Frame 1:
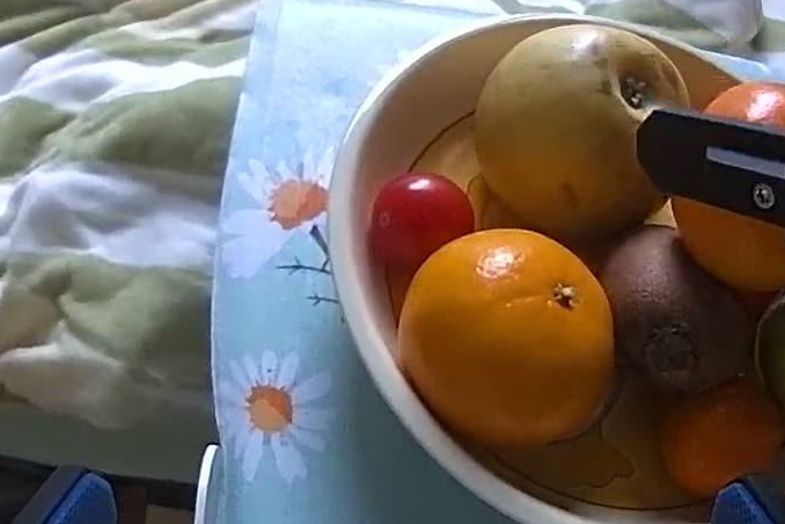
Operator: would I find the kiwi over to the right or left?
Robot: right
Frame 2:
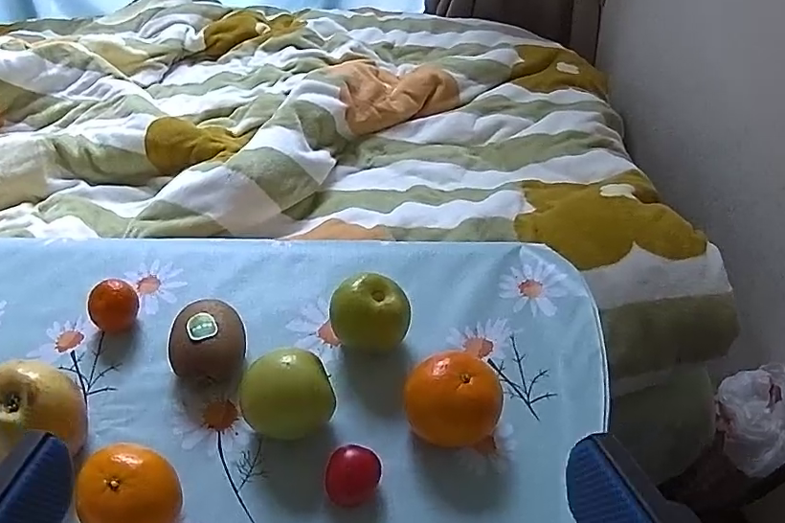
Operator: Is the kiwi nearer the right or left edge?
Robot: left
